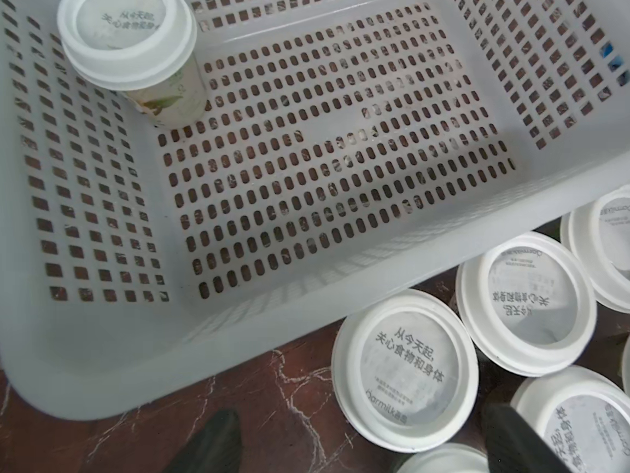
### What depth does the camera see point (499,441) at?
The estimated depth of point (499,441) from the camera is 8.4 centimetres.

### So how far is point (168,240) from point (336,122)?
A string stretched from point (168,240) to point (336,122) would measure 14.5 centimetres.

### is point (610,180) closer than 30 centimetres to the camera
Yes.

